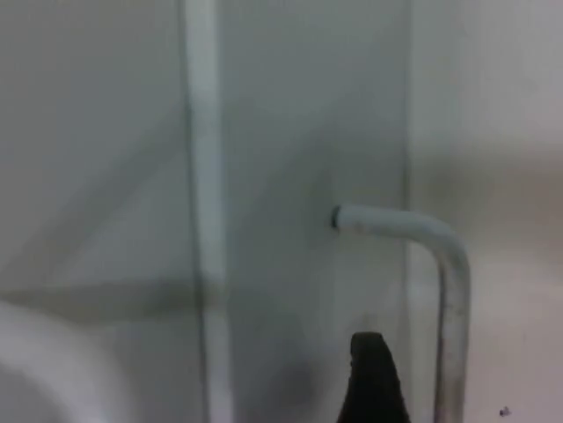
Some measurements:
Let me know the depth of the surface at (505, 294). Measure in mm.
160
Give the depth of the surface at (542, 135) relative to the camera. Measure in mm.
148
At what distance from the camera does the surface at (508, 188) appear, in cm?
15.5
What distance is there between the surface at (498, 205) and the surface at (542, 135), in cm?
2.2
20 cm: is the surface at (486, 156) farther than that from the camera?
No.
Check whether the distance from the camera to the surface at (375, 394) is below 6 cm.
No.
